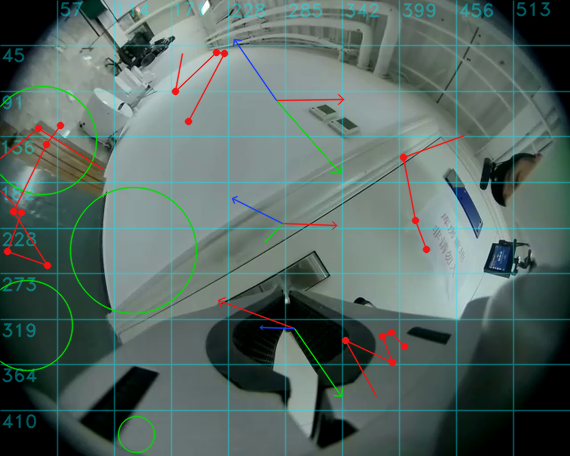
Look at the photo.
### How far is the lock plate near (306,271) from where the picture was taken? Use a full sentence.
The camera is separated from the lock plate near (306,271) by 11.6 inches.

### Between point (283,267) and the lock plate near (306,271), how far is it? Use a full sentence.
Measured in 3D, the distance from the lock plate near (306,271) to point (283,267) is 2.1 inches.

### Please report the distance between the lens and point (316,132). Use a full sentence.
The estimated depth of point (316,132) from the camera is 15.3 inches.

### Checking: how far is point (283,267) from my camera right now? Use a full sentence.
The z-distance from the camera to point (283,267) is 12.1 inches.

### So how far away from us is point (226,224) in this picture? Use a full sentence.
The depth of point (226,224) is 12.7 inches.

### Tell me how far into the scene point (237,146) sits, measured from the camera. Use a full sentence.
The z-distance from the camera to point (237,146) is 16.3 inches.

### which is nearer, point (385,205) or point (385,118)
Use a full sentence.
Checking point (385,205) against point (385,118), the one with less depth is point (385,205).

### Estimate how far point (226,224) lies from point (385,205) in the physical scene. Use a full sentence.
A string stretched from point (385,205) to point (226,224) would measure 16.6 inches.

